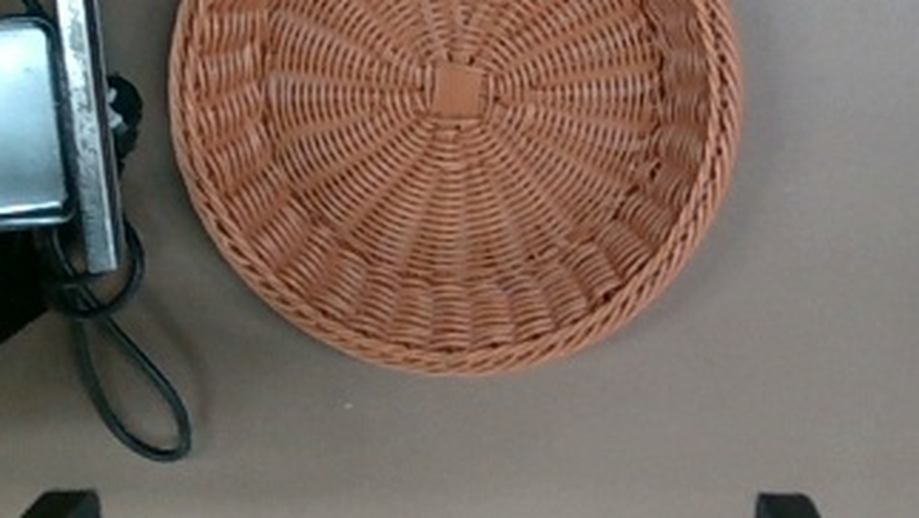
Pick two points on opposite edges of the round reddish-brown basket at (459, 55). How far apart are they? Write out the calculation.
Actual size ≈ 28.9 cm
Edges: (172, 88), (738, 88)
Size in pixels = 738 - 172 = 566 px
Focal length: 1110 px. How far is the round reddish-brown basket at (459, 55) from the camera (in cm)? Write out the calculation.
Depth = focal length * actual size / size in pixels = 1110 * 28.9 / 566 = 56.7 cm
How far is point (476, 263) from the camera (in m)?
0.621
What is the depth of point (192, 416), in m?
0.660
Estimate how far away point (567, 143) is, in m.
0.607
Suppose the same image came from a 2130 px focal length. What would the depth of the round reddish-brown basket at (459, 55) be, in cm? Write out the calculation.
Depth = focal length * actual size / size in pixels = 2130 * 28.9 / 566 = 108.8 cm
